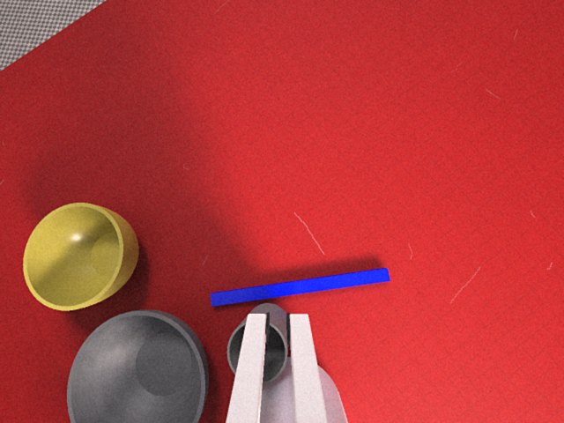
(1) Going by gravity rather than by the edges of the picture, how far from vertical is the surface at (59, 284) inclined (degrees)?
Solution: 17
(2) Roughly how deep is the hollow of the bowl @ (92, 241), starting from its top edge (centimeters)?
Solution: 4.2
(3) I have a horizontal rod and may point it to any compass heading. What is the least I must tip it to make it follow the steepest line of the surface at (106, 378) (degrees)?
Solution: 51
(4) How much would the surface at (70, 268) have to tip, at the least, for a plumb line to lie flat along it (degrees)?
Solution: 36
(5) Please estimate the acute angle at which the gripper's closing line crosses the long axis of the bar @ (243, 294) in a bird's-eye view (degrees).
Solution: 9
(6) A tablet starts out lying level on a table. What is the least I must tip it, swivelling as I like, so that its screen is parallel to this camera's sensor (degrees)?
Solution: 10
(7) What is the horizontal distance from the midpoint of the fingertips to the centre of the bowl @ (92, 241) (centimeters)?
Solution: 17.9
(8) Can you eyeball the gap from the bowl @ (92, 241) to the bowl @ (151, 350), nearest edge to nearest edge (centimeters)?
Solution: 1.8
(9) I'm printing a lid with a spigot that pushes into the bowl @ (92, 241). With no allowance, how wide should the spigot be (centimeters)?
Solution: 8.2
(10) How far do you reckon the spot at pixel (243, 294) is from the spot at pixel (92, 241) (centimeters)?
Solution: 16.4
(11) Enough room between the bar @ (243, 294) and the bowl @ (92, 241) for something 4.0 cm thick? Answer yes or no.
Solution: Yes.
